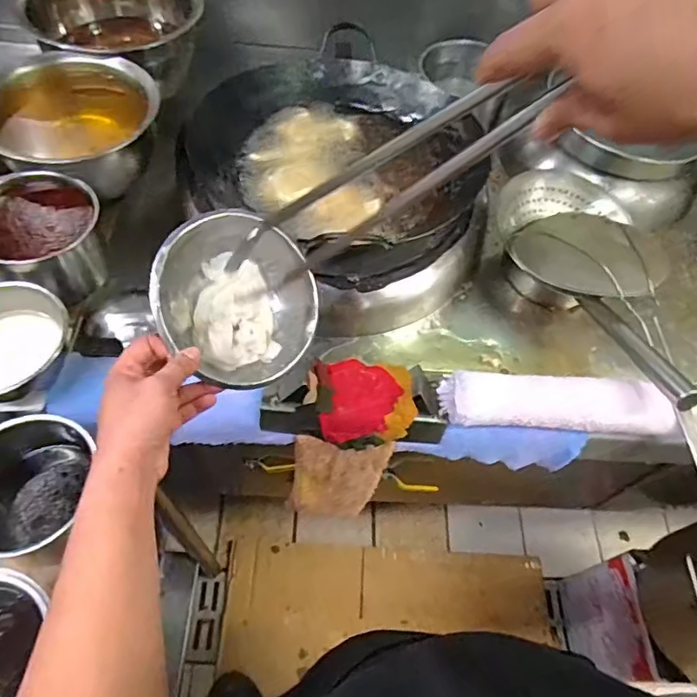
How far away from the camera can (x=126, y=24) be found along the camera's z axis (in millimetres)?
1047

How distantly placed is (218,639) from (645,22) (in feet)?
4.612

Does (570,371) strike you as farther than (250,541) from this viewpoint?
No

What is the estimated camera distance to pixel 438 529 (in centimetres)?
140.6

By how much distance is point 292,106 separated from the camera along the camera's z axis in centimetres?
89.9

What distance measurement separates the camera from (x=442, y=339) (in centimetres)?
88.0

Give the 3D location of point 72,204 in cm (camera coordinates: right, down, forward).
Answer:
(-41.6, -21.8, 80.7)

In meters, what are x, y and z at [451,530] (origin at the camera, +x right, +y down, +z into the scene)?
(0.268, 0.477, 1.397)

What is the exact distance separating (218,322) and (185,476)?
942mm

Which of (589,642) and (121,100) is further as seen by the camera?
(589,642)

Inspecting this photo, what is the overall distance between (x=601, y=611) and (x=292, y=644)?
27.52 inches

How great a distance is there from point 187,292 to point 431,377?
14.76 inches

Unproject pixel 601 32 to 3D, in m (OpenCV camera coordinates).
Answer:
(0.098, -0.123, 0.208)

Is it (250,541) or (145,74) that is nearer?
(145,74)

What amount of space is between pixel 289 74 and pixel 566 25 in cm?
78.8

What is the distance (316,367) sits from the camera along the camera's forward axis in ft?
2.420

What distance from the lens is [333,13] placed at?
1253 mm

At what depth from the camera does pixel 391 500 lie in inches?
56.58

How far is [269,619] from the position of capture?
128.4 centimetres

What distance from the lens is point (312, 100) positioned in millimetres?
910

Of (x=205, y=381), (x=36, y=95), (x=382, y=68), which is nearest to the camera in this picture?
(x=205, y=381)

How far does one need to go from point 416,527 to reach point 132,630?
3.776ft

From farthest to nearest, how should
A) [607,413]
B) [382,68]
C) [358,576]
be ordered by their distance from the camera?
[358,576] > [382,68] > [607,413]
